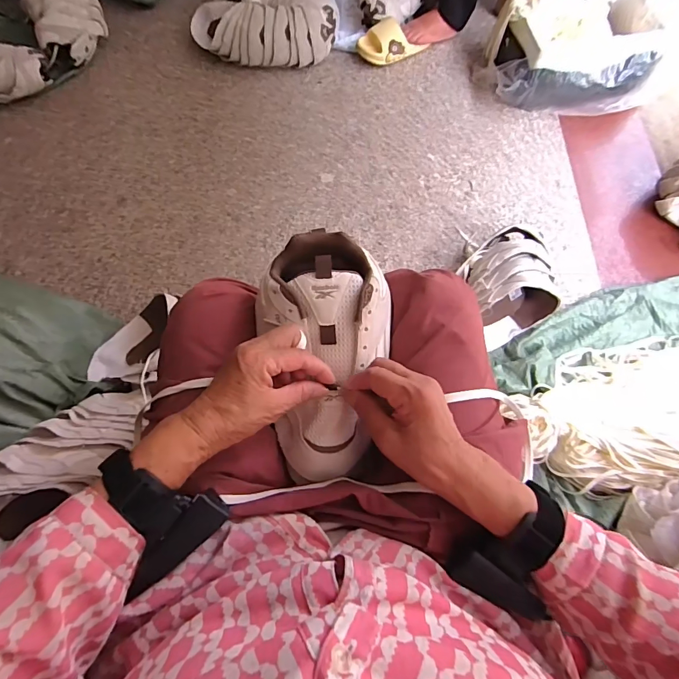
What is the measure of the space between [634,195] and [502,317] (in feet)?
1.708

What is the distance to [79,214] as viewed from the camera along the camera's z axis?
39.26 inches

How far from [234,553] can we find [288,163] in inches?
38.41

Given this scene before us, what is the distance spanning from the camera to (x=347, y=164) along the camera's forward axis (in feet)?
3.462

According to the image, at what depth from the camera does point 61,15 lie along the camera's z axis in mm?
1083

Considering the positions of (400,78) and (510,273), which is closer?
(510,273)

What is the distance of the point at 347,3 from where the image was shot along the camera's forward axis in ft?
4.262

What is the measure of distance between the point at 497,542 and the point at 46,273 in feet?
3.499

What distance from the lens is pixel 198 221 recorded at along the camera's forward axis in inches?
39.15

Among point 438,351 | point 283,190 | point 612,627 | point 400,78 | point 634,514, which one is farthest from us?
point 400,78

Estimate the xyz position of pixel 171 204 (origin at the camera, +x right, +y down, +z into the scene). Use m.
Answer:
(-0.436, -0.350, 1.019)

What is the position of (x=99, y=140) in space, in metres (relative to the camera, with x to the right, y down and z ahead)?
(-0.680, -0.567, 1.103)

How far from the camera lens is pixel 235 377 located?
330mm

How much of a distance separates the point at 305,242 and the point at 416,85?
104.0 centimetres

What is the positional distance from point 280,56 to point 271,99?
12.5 centimetres

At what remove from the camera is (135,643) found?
30.7 centimetres

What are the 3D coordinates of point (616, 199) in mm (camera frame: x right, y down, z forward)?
(701, -357, 1033)

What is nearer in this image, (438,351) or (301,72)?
(438,351)

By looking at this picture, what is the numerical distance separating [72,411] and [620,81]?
145.6cm

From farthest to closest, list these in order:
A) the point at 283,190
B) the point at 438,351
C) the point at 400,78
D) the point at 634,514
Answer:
the point at 400,78 → the point at 283,190 → the point at 634,514 → the point at 438,351

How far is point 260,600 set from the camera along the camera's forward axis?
28.1cm

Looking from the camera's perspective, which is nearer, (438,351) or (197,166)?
(438,351)

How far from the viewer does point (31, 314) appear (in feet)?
2.314
